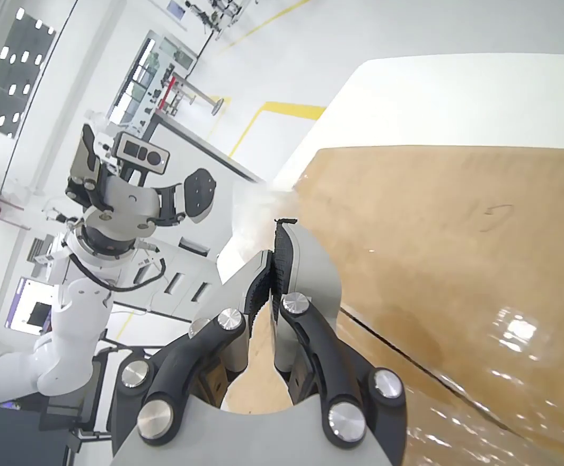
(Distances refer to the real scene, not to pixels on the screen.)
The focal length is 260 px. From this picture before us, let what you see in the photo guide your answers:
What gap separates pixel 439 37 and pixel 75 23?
5.12 m

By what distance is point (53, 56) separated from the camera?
3547 mm

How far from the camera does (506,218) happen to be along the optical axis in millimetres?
126

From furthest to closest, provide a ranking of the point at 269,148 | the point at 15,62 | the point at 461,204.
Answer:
the point at 15,62 > the point at 269,148 > the point at 461,204

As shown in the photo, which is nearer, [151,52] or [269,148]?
[269,148]

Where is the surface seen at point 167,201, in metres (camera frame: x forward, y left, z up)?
(0.277, 0.127, 0.031)

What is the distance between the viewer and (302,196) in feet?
0.83

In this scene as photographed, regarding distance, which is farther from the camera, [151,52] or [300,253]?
[151,52]

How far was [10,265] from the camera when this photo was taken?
3.86 meters

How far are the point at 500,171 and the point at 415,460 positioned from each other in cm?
13.9

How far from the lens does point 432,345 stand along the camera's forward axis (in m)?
0.13

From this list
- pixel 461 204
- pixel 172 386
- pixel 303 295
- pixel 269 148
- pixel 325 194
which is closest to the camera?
pixel 172 386

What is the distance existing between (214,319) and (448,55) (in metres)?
0.55

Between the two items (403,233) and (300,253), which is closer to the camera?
(300,253)

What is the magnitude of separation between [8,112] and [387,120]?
580.1 cm

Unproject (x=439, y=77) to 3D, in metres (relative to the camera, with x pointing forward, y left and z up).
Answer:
(0.419, -0.249, 0.242)

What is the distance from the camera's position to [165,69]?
4236 millimetres

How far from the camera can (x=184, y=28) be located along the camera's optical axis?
13.785ft

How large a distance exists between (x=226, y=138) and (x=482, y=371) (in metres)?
2.85

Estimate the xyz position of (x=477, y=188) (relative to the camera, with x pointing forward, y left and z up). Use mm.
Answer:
(142, -101, 22)

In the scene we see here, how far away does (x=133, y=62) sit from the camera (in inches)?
159.15

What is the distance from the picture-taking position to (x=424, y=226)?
15.4cm

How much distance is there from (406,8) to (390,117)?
5.130ft
